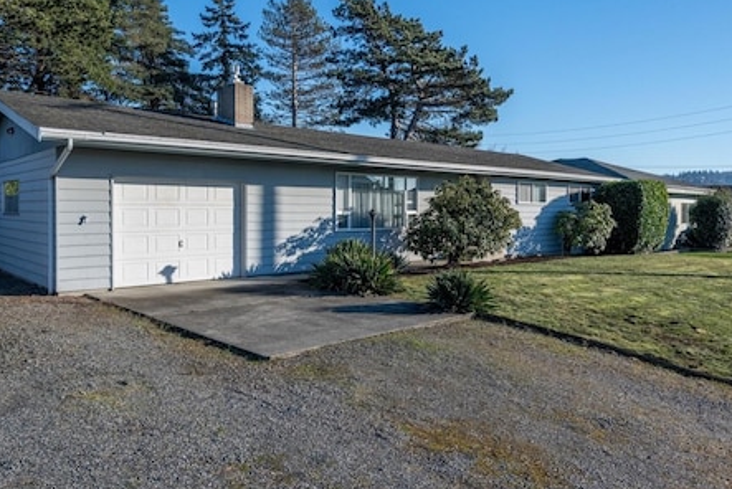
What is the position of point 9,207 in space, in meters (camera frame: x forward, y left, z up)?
(12.02, 7.24, 0.78)

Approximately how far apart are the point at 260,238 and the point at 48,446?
7.92 metres

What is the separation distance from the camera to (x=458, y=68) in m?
29.2

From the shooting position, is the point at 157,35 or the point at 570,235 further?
the point at 157,35

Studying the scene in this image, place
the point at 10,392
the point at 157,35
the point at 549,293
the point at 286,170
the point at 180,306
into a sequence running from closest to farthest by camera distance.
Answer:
the point at 10,392, the point at 180,306, the point at 549,293, the point at 286,170, the point at 157,35

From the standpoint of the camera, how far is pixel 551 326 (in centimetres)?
755

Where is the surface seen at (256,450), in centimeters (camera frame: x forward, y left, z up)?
(380, 69, -131)

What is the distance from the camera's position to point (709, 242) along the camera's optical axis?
72.2ft

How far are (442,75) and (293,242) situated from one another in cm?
2015

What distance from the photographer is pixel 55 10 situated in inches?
749

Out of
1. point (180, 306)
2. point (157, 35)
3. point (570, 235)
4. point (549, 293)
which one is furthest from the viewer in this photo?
point (157, 35)

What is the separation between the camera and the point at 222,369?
5.48 m

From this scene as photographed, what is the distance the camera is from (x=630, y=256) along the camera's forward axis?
1712 cm

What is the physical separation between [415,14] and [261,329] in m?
26.4

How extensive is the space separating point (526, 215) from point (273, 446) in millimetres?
14018

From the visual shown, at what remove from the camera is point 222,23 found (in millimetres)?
32805

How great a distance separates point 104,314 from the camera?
7.82 m

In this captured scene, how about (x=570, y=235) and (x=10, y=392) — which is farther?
(x=570, y=235)

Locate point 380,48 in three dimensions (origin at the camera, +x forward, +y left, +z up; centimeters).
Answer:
(2926, -79, 1013)

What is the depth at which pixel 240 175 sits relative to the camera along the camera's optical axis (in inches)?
441

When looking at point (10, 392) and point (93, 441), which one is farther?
point (10, 392)

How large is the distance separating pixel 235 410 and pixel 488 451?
1893 millimetres

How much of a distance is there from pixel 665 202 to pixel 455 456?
1824 cm
